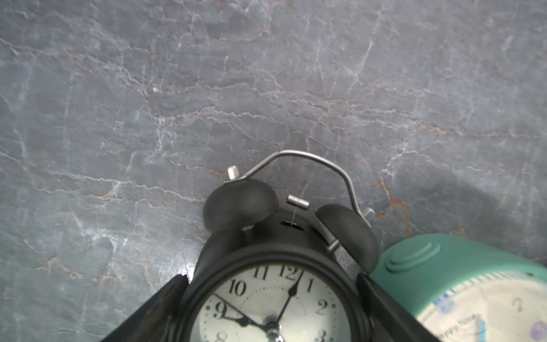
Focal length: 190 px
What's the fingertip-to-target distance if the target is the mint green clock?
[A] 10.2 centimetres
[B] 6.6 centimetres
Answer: [A] 10.2 centimetres
